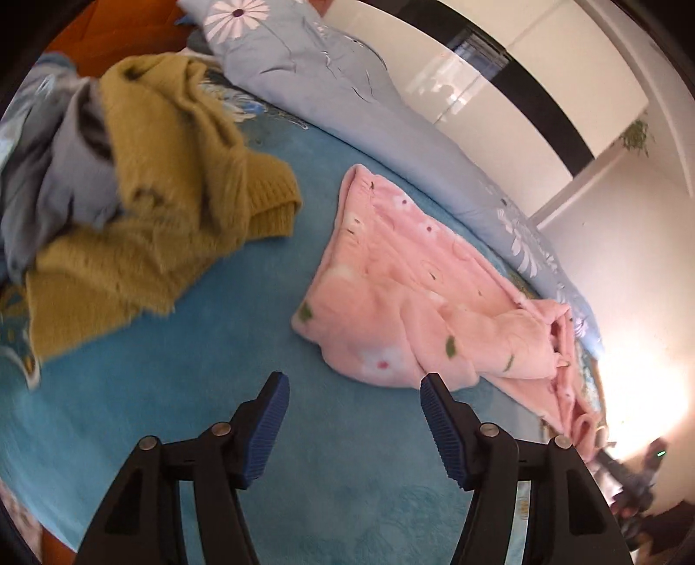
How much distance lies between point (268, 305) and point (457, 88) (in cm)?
185.7

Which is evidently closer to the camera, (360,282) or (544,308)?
(360,282)

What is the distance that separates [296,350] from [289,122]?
0.445 meters

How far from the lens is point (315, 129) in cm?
44.8

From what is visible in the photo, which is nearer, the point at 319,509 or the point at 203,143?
the point at 203,143

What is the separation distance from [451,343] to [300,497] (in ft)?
0.543

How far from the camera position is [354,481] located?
16.2 cm

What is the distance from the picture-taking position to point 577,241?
2.426 m

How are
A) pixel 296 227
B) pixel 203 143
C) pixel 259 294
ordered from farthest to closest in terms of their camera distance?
pixel 296 227 > pixel 259 294 > pixel 203 143

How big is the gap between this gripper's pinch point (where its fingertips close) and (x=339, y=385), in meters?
0.075

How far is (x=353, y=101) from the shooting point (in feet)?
1.719

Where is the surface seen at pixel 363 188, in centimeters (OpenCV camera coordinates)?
(1.5, -15.6, 33.2)

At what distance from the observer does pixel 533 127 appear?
4.013ft

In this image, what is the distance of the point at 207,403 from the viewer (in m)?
0.140

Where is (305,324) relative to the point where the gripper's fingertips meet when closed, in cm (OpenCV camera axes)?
(-3.3, -2.1, 5.6)

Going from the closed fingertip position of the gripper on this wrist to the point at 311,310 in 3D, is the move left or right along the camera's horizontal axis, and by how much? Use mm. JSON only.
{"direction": "left", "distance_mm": 28}

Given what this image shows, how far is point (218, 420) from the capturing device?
139mm

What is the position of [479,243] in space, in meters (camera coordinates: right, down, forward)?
(0.295, -0.142, 0.556)

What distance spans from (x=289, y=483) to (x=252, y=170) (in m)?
0.253

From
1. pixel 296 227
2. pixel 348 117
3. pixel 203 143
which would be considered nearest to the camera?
pixel 203 143

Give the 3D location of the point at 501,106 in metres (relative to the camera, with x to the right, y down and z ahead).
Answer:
(0.986, -1.317, 1.190)

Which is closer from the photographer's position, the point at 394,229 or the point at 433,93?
the point at 394,229

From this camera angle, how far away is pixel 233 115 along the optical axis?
328mm

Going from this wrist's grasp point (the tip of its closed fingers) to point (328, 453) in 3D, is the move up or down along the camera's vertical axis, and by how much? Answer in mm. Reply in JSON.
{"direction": "down", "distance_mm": 69}

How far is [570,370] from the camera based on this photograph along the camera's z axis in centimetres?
40.2

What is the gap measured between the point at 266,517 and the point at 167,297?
0.150 metres

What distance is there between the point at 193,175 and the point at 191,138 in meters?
0.024
